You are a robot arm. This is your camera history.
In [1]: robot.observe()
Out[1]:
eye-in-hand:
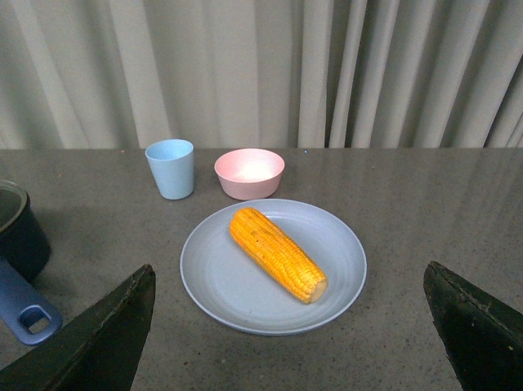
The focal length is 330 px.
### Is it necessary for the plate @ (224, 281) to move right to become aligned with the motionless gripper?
yes

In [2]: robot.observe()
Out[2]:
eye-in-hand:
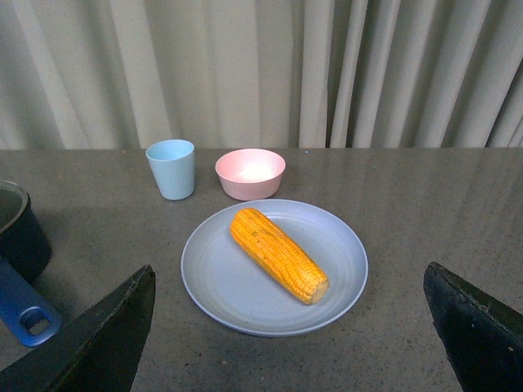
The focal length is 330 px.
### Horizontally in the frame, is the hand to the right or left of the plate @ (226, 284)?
right

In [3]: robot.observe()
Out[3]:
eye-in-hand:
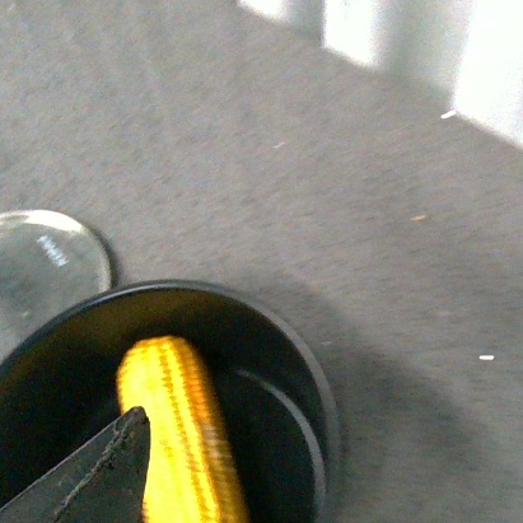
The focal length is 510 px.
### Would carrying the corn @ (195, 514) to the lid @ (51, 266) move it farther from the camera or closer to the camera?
farther

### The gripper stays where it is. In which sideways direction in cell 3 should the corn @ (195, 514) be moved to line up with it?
right

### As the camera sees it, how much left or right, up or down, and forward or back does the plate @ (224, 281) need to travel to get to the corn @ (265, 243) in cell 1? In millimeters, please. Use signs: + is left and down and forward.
[-50, -46, -7]

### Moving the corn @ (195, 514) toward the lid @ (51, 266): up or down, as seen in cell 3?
up

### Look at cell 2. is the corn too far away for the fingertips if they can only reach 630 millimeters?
no

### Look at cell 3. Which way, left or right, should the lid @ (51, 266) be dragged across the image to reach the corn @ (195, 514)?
right

